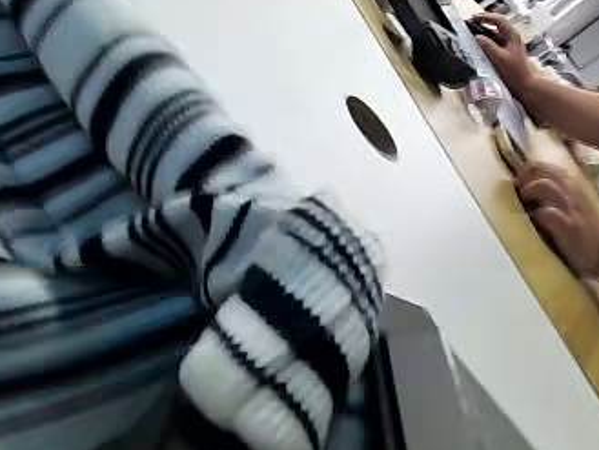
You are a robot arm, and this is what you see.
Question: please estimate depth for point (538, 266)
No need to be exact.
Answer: about 0.48m

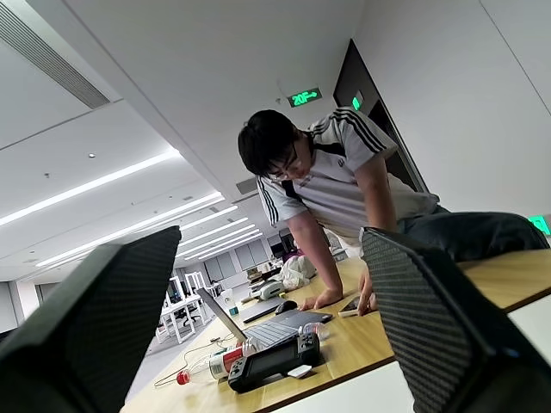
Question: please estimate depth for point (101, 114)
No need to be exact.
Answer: about 2.22m

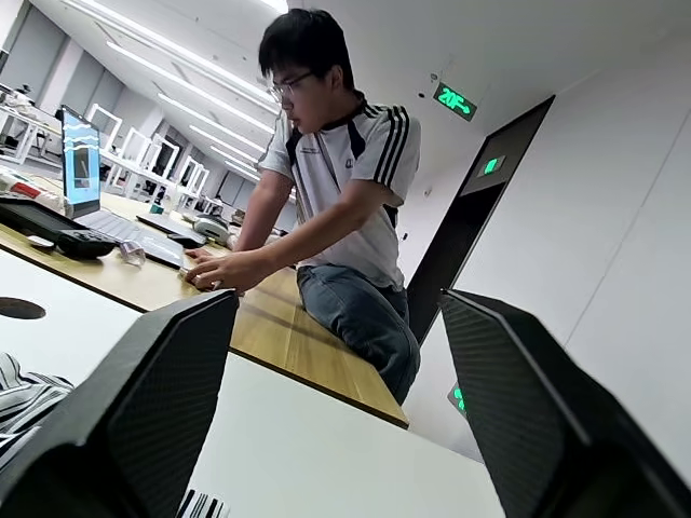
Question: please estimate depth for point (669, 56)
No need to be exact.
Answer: about 1.35m

